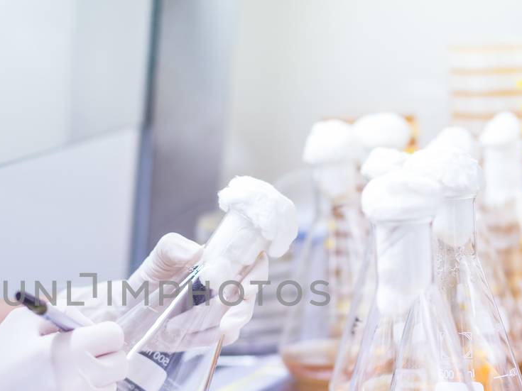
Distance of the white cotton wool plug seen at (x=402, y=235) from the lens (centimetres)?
67.5

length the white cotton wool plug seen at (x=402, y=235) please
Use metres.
0.070

